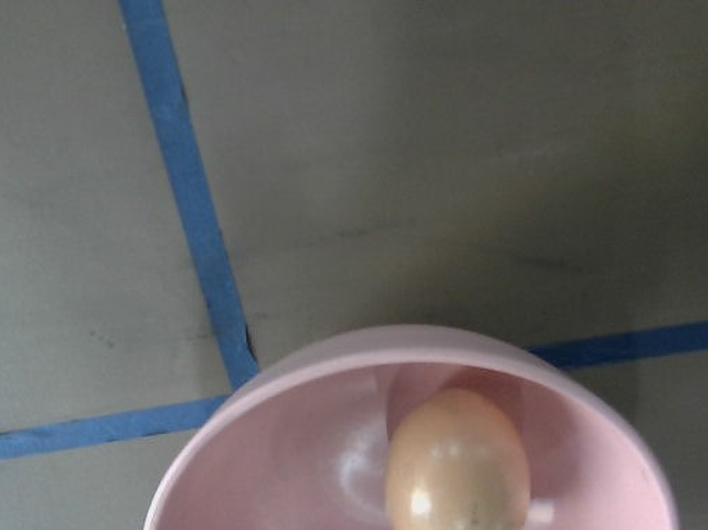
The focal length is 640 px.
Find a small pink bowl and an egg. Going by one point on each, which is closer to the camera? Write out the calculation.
Small pink bowl: pixel (276, 487), depth ≈ 19.9 cm
Egg: pixel (458, 473), depth ≈ 17.8 cm
Compare the depths: 17.8 < 19.9
Closer: egg
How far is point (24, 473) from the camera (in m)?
0.21
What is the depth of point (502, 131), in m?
0.17
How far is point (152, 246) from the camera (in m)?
0.18
